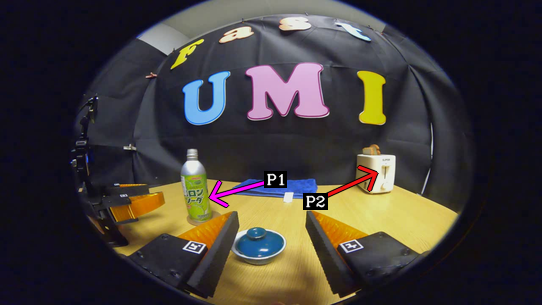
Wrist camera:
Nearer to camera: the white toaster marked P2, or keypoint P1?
Between the white toaster marked P2 and keypoint P1, the one closer to the camera is the white toaster marked P2.
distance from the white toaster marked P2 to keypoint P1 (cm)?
The real-world distance between the white toaster marked P2 and keypoint P1 is approximately 66 cm.
